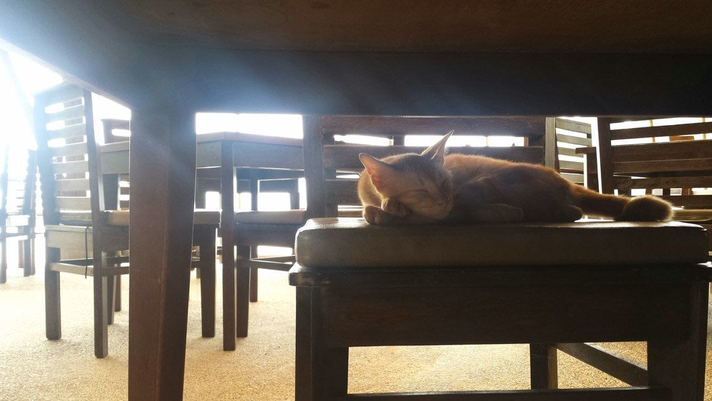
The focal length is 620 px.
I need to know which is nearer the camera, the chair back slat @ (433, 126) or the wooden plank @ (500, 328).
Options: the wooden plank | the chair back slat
the wooden plank
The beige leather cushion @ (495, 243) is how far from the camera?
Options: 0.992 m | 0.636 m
0.636 m
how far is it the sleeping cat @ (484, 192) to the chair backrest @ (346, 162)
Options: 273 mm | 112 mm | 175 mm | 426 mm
426 mm
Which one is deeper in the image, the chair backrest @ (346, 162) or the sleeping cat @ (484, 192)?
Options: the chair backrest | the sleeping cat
the chair backrest
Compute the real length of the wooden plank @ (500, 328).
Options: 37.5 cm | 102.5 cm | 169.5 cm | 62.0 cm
37.5 cm
